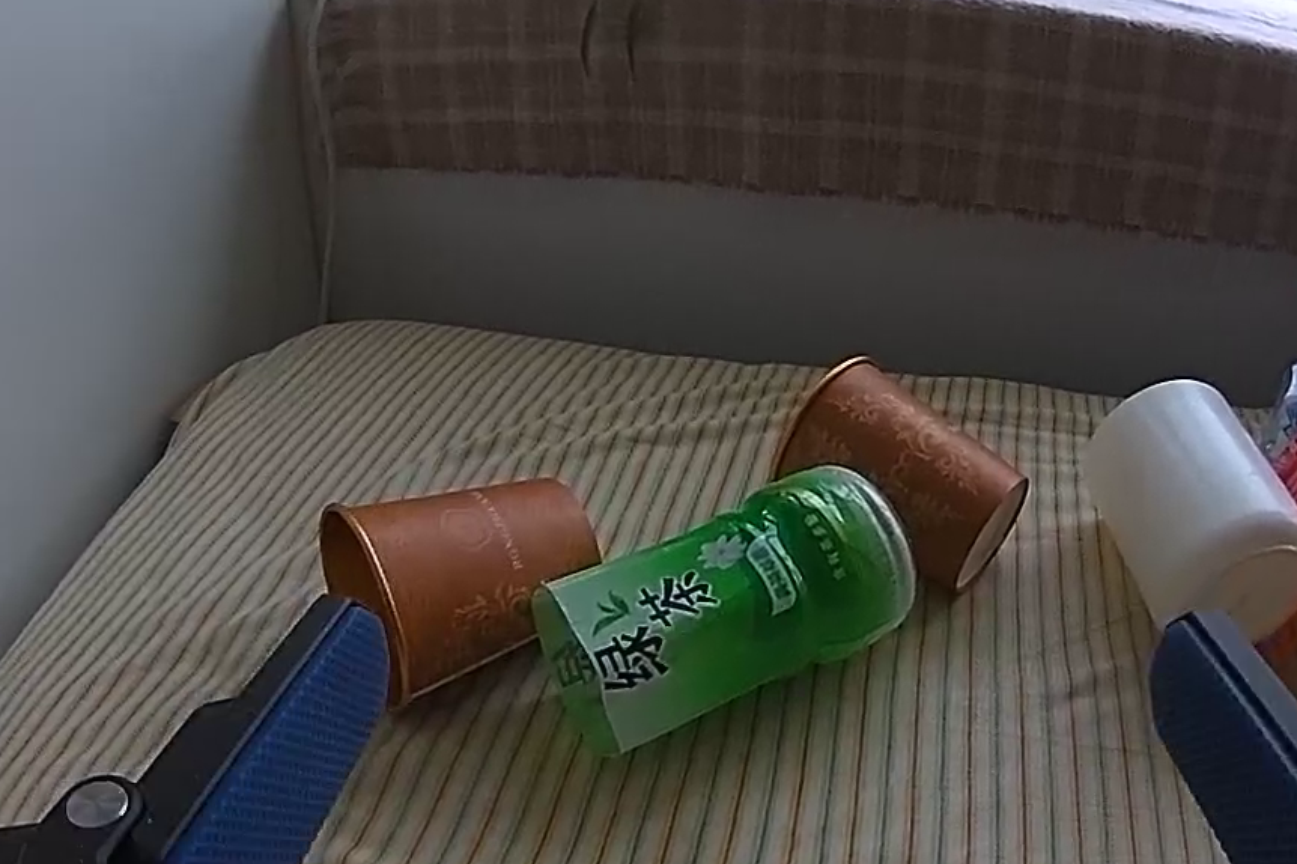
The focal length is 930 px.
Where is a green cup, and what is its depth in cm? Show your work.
Pixel: (802, 575)
Edges: (695, 528), (761, 684)
Apparent size = √((761 − 695)² + (684 − 528)²) = 169 px
Real size ≈ 5.3 cm
Depth = focal length × real size ÷ apparent size = 930 × 5.3 ÷ 169 = 29.2 cm
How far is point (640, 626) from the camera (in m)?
0.259
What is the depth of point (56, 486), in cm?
37.7
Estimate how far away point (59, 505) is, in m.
0.379
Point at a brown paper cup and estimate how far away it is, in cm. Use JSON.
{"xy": [452, 568], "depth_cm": 27.4}
